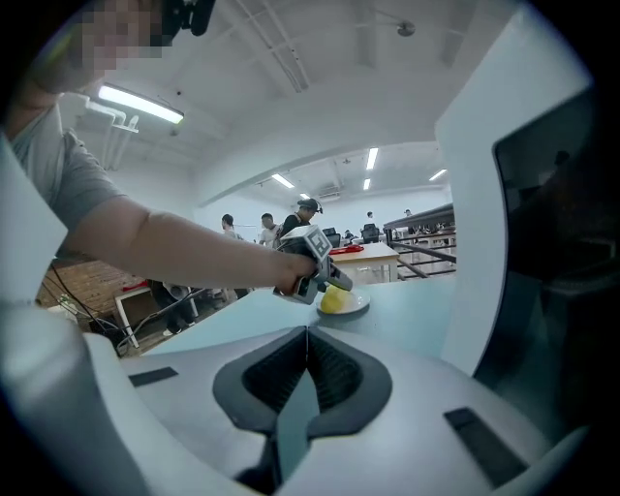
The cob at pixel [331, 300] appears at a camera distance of 0.36 meters.
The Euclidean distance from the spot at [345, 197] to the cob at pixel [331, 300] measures 5.00 meters.
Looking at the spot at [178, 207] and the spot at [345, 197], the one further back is the spot at [345, 197].
